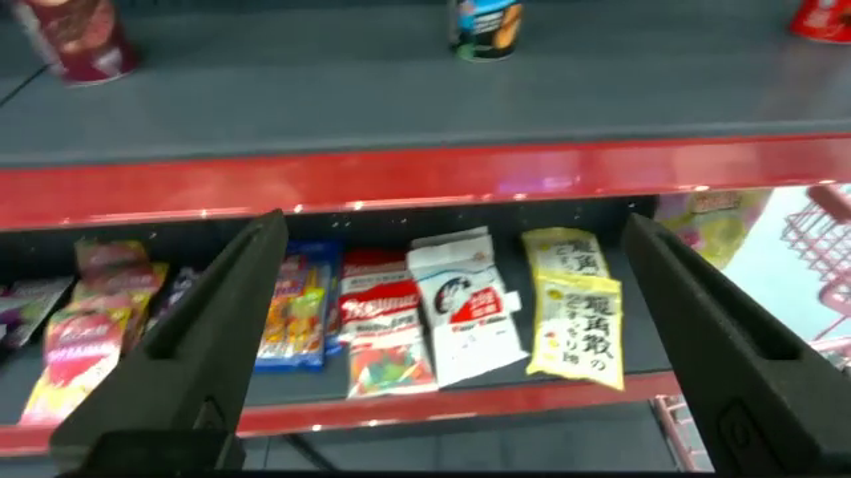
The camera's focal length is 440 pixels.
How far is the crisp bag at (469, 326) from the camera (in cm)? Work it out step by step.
Physical size: about 20.9 cm
Edges: (443, 245), (484, 372)
Apparent size = sqrt((484 - 443)^2 + (372 - 245)^2) = 133 px
Distance from the camera = focal length * physical size / apparent size = 440 * 20.9 / 133 = 69.1 cm
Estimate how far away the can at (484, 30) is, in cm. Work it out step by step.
Physical size: about 6.1 cm
Edges: (451, 30), (517, 30)
Apparent size = 517 - 451 = 66 px
Distance from the camera = focal length * physical size / apparent size = 440 * 6.1 / 66 = 40.7 cm
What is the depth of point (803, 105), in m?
0.343
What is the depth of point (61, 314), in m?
0.673
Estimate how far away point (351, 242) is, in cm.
80.2
